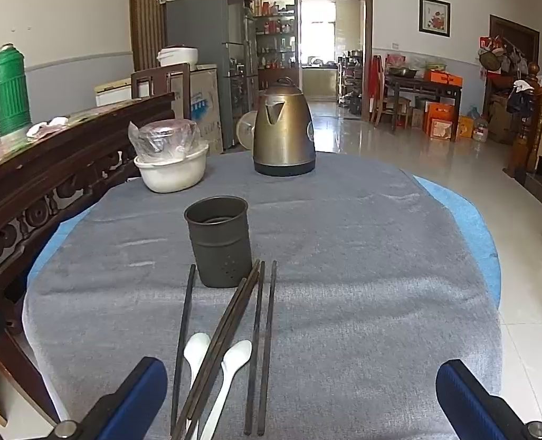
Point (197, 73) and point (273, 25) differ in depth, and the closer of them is point (197, 73).
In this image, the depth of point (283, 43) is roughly 14.2 ft.
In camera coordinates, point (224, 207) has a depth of 1.5 ft.
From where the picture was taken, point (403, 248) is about 1.6 ft away.
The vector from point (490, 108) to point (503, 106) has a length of 0.9 ft.
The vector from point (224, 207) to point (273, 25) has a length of 15.6 ft.
